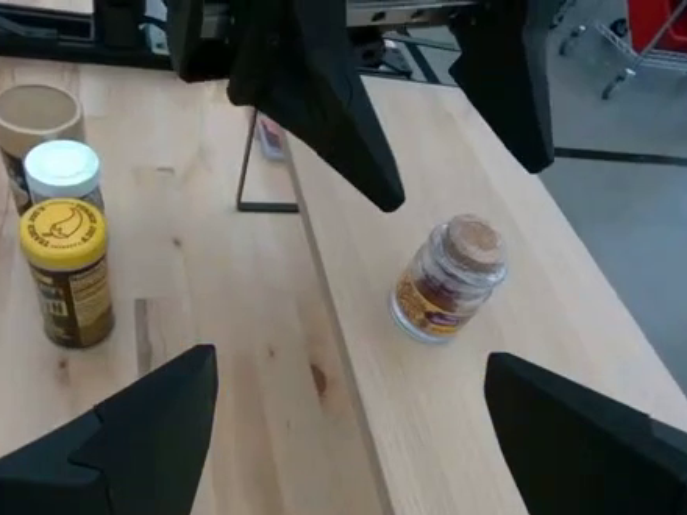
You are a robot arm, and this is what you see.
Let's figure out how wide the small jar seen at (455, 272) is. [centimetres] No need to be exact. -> 4
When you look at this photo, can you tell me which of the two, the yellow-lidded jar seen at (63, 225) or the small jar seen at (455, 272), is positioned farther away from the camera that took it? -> yellow-lidded jar
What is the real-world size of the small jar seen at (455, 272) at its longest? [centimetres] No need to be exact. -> 7
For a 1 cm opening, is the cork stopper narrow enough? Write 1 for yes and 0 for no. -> 0
